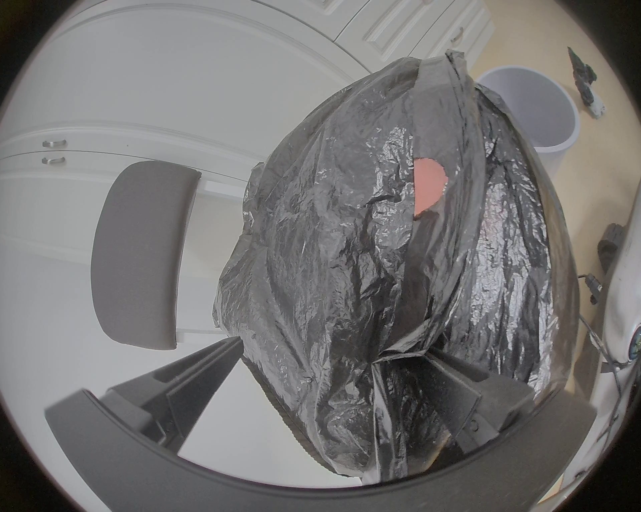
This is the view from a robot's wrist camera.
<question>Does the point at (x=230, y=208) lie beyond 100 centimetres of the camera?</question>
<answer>No.</answer>
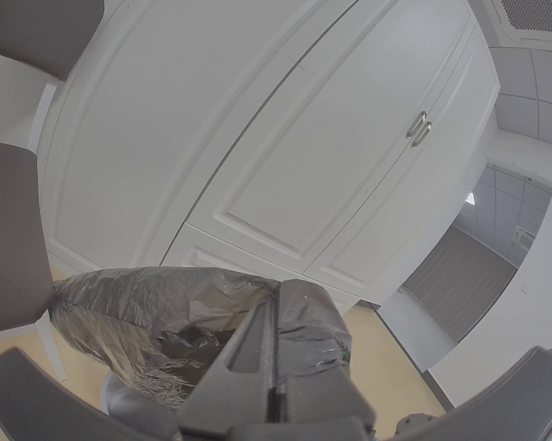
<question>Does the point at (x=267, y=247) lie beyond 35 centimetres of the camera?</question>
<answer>Yes.</answer>
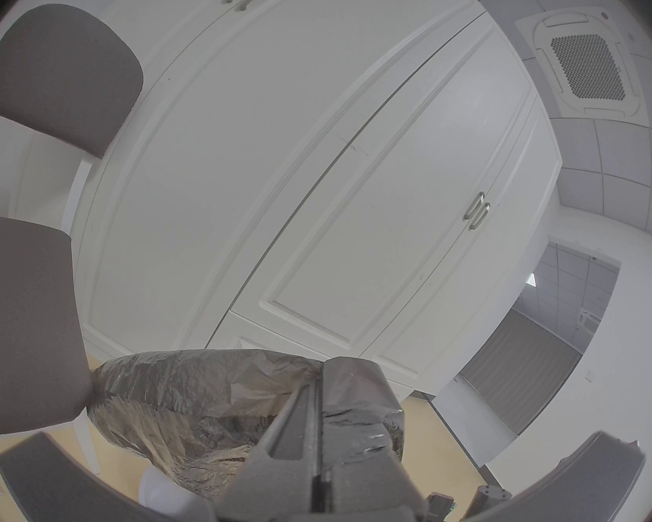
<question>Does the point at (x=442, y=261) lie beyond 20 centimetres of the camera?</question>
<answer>Yes.</answer>
